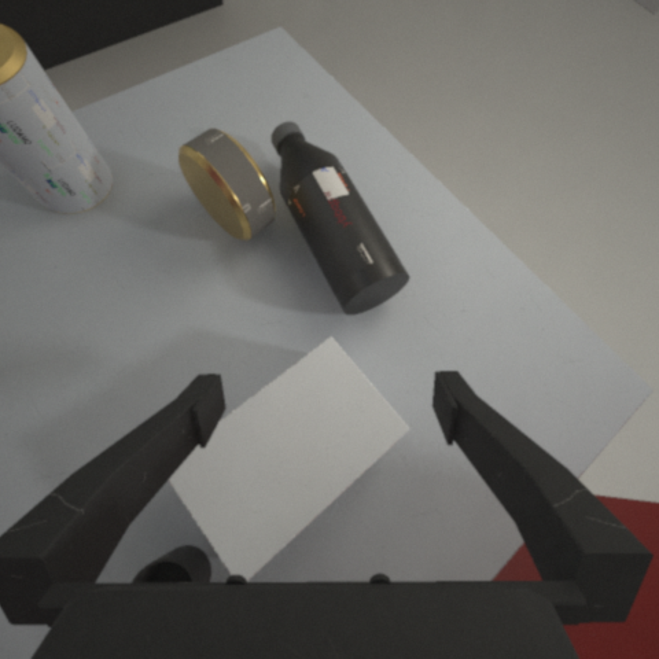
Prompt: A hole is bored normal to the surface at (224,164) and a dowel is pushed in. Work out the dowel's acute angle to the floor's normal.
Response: about 18 deg

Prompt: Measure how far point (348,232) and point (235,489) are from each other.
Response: about 19 cm

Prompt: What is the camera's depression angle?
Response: about 70 deg

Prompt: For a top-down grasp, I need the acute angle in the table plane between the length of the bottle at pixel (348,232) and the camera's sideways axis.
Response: about 64 deg

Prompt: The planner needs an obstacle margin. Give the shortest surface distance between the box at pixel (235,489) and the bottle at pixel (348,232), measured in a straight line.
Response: about 3 cm

